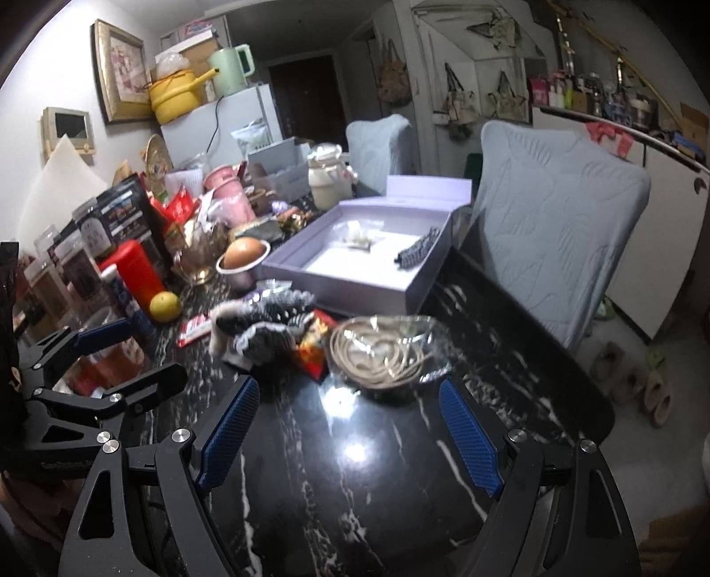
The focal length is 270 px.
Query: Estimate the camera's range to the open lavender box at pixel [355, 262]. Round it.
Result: Approximately 44 centimeters.
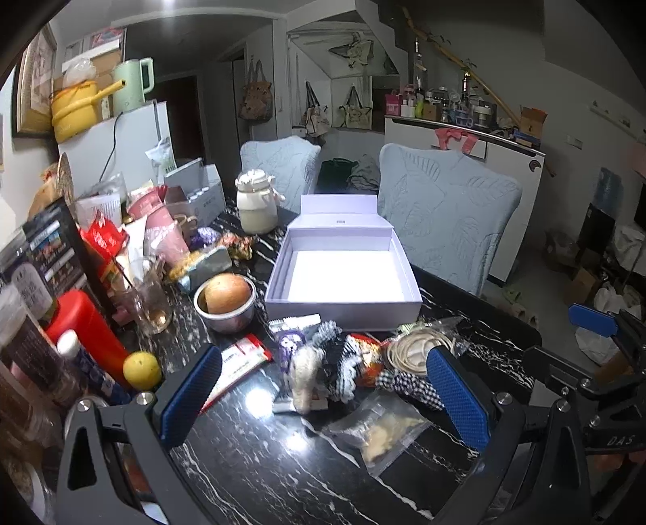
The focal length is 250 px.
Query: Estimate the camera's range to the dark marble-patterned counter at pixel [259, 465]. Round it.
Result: Approximately 20 centimeters.
